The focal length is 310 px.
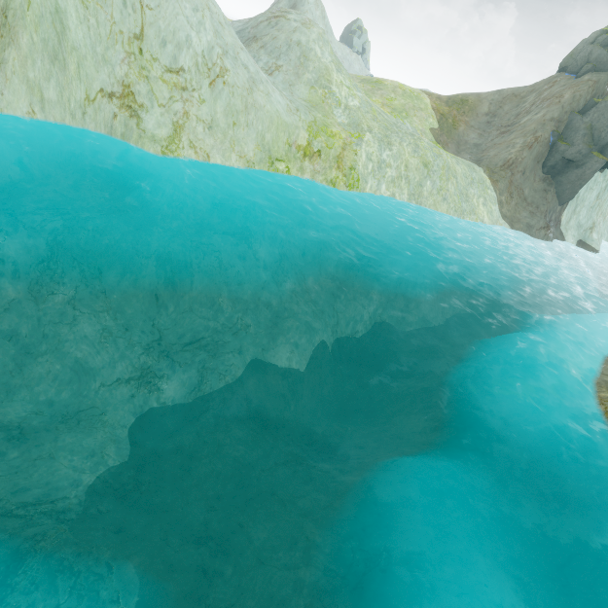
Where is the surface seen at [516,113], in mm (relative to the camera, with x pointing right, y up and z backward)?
(24957, 22460, -36753)

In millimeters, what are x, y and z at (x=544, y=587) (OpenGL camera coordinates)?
(5918, -6975, -7755)

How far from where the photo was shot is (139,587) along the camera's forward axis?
7.40 metres

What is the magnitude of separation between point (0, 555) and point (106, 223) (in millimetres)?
11996

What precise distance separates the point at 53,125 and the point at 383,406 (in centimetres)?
2261

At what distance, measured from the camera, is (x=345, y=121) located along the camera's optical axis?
2394 cm

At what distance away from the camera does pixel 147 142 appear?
51.5 ft

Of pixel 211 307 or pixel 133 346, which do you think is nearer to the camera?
pixel 133 346

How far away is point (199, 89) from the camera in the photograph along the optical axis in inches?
673

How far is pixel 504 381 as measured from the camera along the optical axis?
1540 centimetres

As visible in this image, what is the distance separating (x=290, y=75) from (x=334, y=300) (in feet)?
56.4

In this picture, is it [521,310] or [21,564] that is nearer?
[21,564]

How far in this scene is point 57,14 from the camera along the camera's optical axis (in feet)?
43.1

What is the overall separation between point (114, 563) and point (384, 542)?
719 cm

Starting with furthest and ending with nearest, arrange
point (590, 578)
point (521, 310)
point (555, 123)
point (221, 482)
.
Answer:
point (555, 123) > point (521, 310) > point (221, 482) > point (590, 578)

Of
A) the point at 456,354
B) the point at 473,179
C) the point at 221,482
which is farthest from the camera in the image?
the point at 473,179

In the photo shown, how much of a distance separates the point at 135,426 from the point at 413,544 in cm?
1154

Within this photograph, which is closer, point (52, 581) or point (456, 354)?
point (52, 581)

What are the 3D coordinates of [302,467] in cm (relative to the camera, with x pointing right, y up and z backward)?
(-9, -688, -1315)

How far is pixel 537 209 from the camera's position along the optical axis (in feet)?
107

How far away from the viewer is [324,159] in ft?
71.2

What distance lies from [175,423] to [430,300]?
763 inches

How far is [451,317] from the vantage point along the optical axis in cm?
2680
